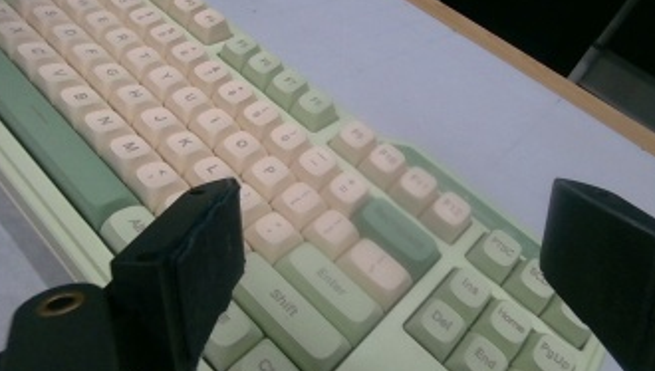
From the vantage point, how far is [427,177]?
7.63 inches

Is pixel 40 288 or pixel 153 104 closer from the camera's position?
pixel 40 288

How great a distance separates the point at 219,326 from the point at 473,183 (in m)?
0.183

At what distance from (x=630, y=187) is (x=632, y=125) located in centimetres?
13.6

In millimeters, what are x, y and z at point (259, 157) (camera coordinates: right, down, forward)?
(-30, -12, 194)

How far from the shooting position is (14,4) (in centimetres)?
23.4

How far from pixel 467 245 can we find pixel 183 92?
5.87 inches

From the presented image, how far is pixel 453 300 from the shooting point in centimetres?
16.1

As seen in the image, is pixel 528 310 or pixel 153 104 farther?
pixel 153 104

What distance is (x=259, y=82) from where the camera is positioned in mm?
228

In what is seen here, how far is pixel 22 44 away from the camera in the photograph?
0.685 feet

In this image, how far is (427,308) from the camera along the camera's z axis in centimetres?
15.6

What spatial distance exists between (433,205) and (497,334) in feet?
0.194

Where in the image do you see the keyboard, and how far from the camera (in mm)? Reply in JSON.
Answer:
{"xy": [135, 84], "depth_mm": 207}

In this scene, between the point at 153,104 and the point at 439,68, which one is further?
the point at 439,68

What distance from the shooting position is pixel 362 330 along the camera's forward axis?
0.150 meters

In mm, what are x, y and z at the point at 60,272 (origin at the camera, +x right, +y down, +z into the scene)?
(-101, 33, 170)

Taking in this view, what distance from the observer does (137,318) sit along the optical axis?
0.068m
